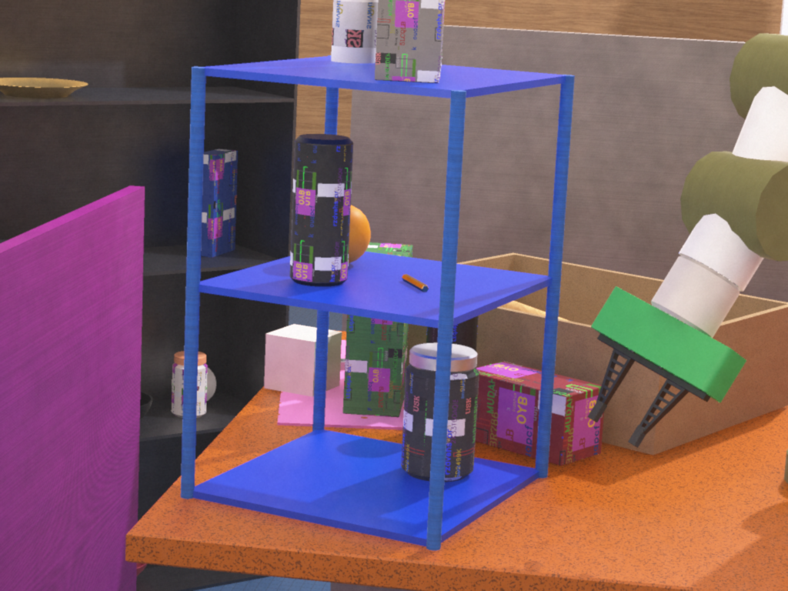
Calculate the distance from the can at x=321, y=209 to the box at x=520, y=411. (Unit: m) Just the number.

0.3

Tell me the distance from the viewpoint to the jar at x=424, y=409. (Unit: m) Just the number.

1.7

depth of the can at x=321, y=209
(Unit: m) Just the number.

1.6

